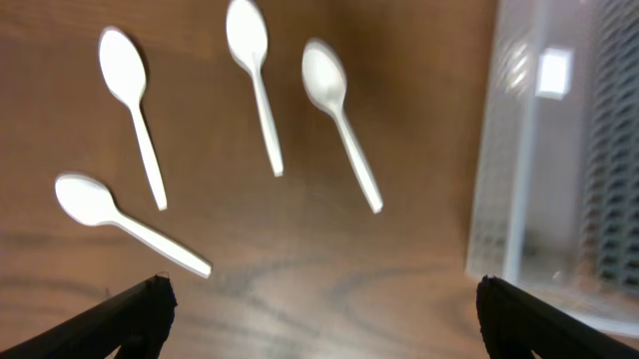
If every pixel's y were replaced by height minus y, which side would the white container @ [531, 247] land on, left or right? right
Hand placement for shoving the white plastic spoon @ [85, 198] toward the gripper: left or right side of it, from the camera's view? left
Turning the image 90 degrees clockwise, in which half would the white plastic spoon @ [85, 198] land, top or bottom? top
